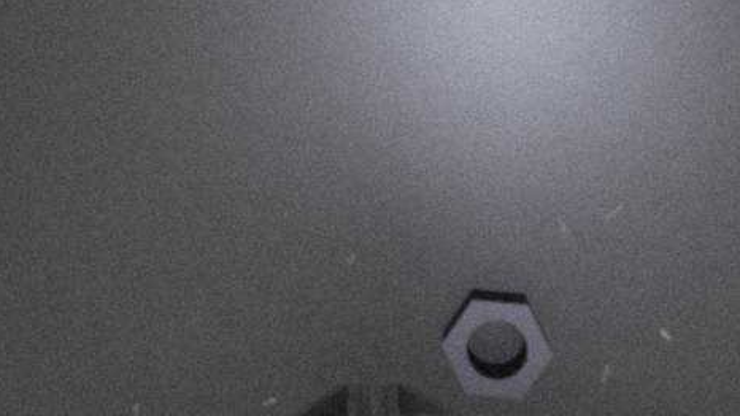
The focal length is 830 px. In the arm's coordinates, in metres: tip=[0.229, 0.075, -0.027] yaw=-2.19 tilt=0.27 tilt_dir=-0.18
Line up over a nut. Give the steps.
Nut: at (510, 370)
Going straight down, the gripper lands at: (398, 313)
Offset right in the image ≈ 0.024 m
Offset up in the image ≈ -0.009 m
Image right, in the arm's axes = (cos(yaw), sin(yaw)) = (cos(-2.19), sin(-2.19)) = (-0.580, -0.814)
Image up, in the arm's axes = (-sin(yaw), cos(yaw)) = (0.814, -0.580)
Move = offset right × image right + offset up × image up = 0.024 × (-0.580, -0.814) + (-0.009) × (0.814, -0.580) = (-0.021, -0.014) m
New position = tip + move = (0.229, 0.075) + (-0.021, -0.014) = (0.208, 0.061) m
Length of the move = √((-0.021)² + (-0.014)²) = 0.025 m
Lined up before moving (within 0.02 m)? 0.025 ≥ 0.02, so no
